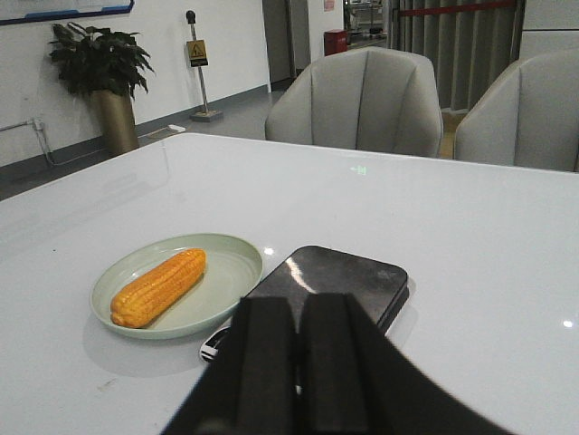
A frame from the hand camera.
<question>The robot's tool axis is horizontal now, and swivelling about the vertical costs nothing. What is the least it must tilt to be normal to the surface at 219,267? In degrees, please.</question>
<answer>87</answer>
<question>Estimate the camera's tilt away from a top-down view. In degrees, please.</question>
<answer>64</answer>
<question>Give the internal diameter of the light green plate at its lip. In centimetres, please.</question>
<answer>19.4</answer>
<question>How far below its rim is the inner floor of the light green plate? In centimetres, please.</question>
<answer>2.3</answer>
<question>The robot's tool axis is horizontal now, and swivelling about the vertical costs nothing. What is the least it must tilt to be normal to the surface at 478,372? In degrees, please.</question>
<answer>90</answer>
